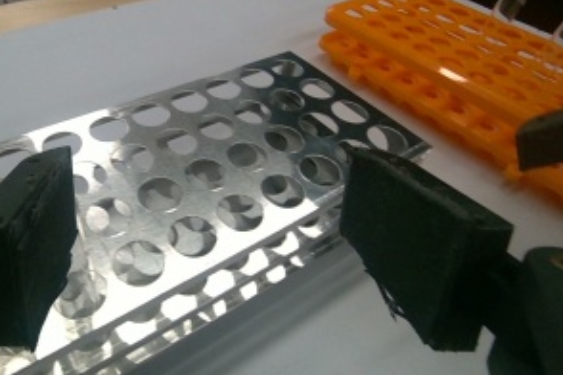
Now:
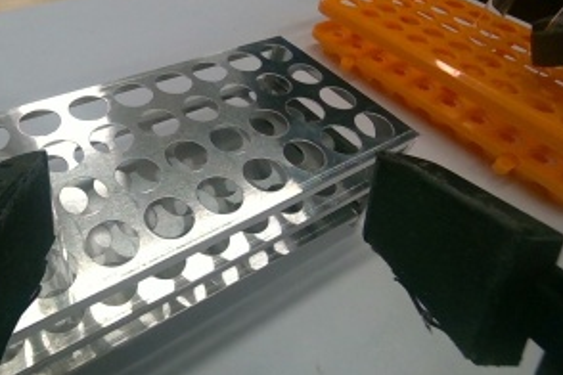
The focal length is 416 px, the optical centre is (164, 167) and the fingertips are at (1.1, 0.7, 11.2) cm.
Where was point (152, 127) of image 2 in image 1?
[170, 146]
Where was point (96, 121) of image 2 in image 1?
[116, 142]
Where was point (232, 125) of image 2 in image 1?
[248, 142]
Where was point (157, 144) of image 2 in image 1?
[177, 163]
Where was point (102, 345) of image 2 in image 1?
[126, 363]
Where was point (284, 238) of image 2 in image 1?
[301, 251]
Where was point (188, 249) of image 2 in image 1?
[212, 267]
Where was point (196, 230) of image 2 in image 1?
[218, 248]
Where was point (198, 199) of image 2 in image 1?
[219, 217]
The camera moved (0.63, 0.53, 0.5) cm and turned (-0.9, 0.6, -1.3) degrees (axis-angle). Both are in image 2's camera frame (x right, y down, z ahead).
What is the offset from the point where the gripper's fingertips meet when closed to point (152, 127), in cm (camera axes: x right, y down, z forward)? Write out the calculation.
Same point in image 1: (170, 146)
Lens distortion: small
Corrected for the turn = (170, 146) rotated by (0.9, -0.6, 1.3) degrees = (166, 140)
Disparity in x = 166 - 152 = 14 px
Pixels from centre = 166 - 164 = 2 px
Depth = (focal length * move right - pixels from centre * move ahead) / disparity = (416 * 0.63 - 2 * 0.5) / 14 = (262.08 - 1) / 14 = 261.08 / 14 = 18.6 cm
Right of the camera = (x - centre x) * depth / focal length = (152 - 164) * 18.6 / 416 = -0.5 cm
Down from the camera = (y - centre y) * depth / focal length = (127 - 167) * 18.6 / 416 = -1.8 cm
Offset = (right, down, depth) - fingertips = (-0.5, -1.8, 18.6) - (1.1, 0.7, 11.2) = (-1.6, -2.5, 7.4) cm
If I closed now, would that point be between the fingertips? no
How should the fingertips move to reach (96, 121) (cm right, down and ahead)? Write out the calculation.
Same point in image 1: (116, 142)
Lens distortion: small
Corrected for the turn = (116, 142) rotated by (0.9, -0.6, 1.3) degrees = (112, 134)
Disparity in x = 112 - 96 = 16 px
Pixels from centre = 112 - 164 = -52 px
Depth = (focal length * move right - pixels from centre * move ahead) / disparity = (416 * 0.63 - (-52) * 0.5) / 16 = (262.08 - (-26)) / 16 = 288.08 / 16 = 18.0 cm
Right of the camera = (x - centre x) * depth / focal length = (96 - 164) * 18.0 / 416 = -2.9 cm
Down from the camera = (y - centre y) * depth / focal length = (121 - 167) * 18.0 / 416 = -2.0 cm
Offset = (right, down, depth) - fingertips = (-2.9, -2.0, 18.0) - (1.1, 0.7, 11.2) = (-4.0, -2.7, 6.8) cm
If I closed now, would that point be between the fingertips? no
